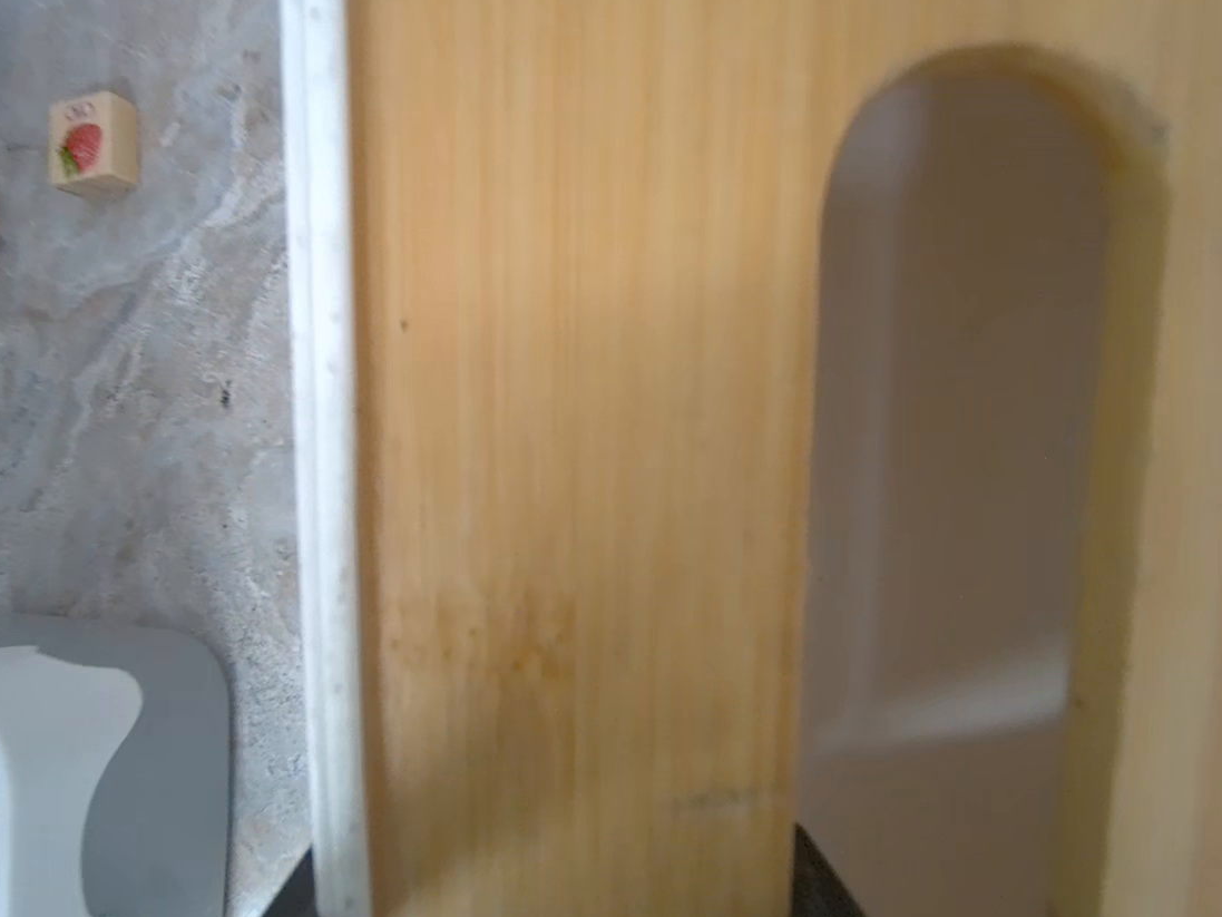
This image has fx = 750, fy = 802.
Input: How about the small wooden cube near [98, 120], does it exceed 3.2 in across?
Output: No
